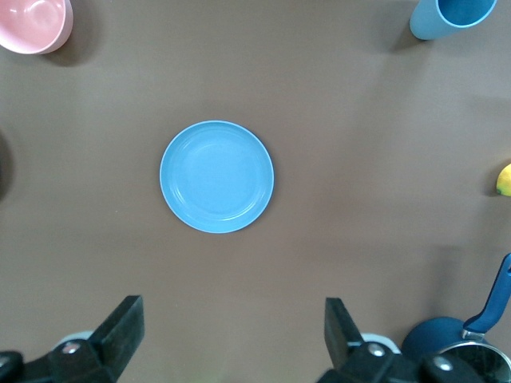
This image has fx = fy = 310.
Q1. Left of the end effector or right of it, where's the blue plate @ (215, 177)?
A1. left

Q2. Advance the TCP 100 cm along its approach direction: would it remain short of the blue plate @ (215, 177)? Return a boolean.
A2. false

